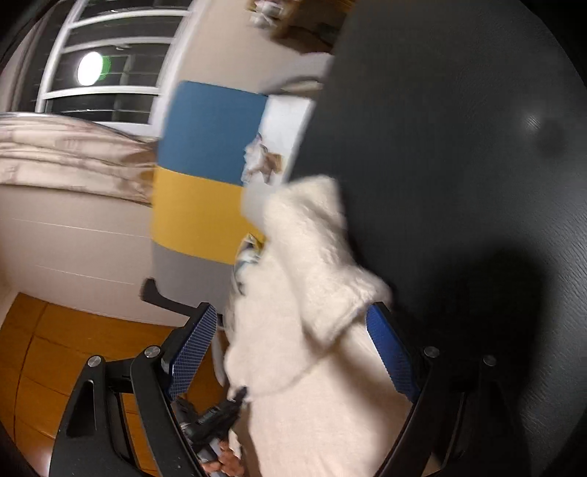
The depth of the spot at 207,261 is 104.6 cm.
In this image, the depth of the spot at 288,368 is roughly 22.0 cm.
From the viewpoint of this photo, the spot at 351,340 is 14.3 cm away.
